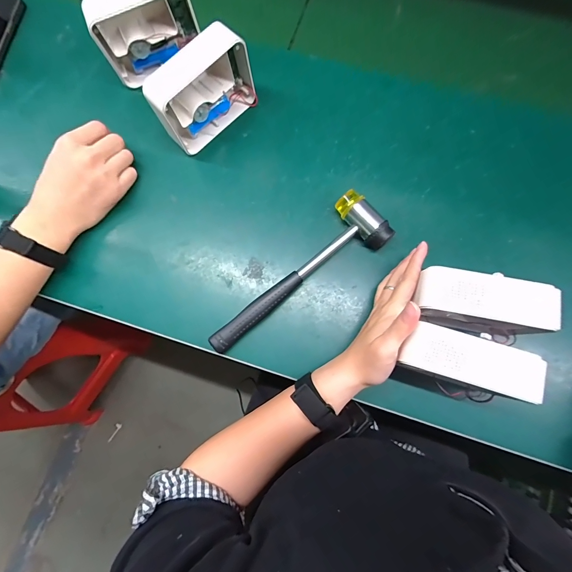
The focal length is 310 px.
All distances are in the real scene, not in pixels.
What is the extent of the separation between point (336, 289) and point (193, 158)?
26.4 cm

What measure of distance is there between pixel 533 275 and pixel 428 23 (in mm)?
594

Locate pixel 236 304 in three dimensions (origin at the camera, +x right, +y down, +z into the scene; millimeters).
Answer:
(-62, 23, 395)

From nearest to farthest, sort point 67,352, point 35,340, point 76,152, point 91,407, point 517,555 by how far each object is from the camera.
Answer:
point 517,555
point 76,152
point 35,340
point 67,352
point 91,407

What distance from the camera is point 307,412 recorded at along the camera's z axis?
316 mm

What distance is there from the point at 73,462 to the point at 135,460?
0.204 m

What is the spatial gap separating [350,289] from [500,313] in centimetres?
15.9

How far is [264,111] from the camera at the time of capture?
0.442 meters

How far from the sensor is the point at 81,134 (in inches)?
14.88

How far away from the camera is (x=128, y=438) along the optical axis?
1.065m

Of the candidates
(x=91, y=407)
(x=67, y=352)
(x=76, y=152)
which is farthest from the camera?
(x=91, y=407)

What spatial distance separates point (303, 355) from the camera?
15.70 inches

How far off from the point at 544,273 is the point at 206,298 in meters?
0.751

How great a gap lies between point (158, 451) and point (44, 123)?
3.286ft

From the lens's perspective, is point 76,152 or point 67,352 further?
point 67,352

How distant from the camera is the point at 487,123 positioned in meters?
0.408

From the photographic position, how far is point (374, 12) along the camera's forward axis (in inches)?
18.92

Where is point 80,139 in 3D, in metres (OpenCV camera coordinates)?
(-0.246, -0.175, 0.377)

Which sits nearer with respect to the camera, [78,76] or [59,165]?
[59,165]

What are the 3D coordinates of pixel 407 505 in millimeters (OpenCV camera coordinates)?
(139, 250, 358)

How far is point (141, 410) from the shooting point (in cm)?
107.5

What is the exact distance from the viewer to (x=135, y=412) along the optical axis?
1.076m

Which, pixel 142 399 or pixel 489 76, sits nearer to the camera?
pixel 489 76
